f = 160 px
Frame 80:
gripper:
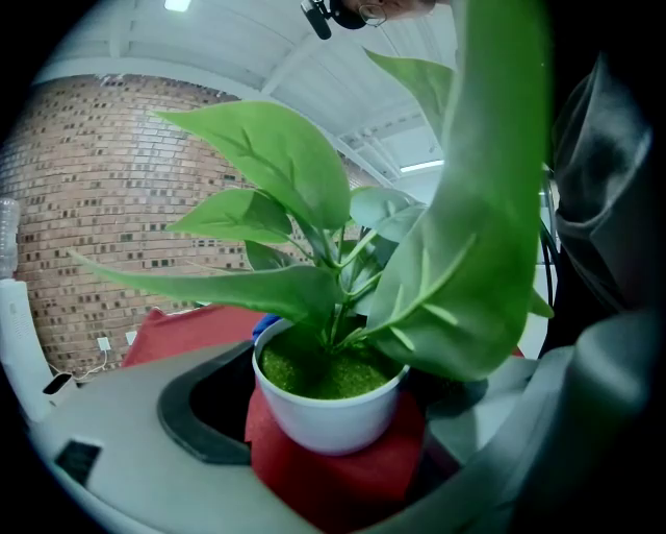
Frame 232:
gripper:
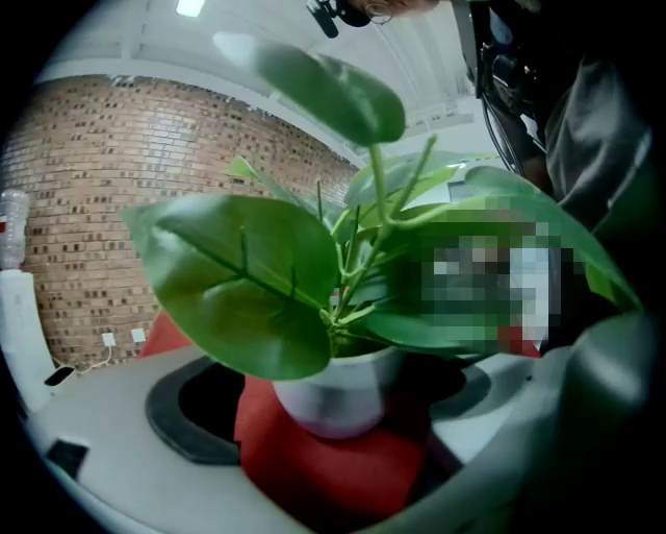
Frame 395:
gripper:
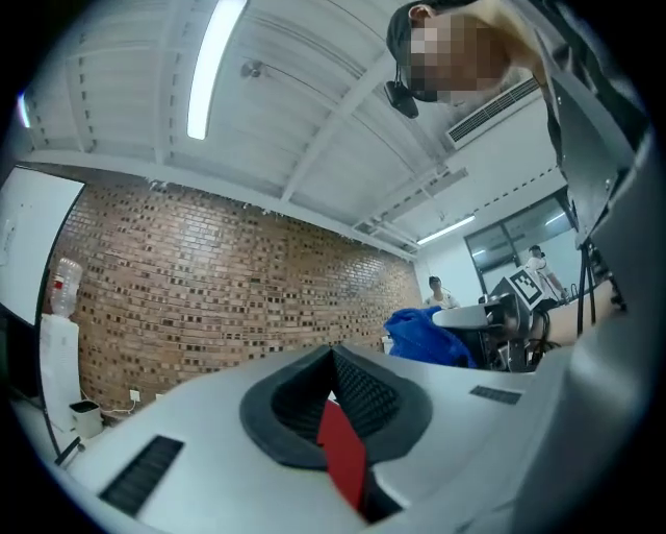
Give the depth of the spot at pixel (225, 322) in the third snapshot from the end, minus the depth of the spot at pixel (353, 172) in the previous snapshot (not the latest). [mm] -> -2513 mm
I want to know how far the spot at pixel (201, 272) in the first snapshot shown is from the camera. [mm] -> 1073 mm
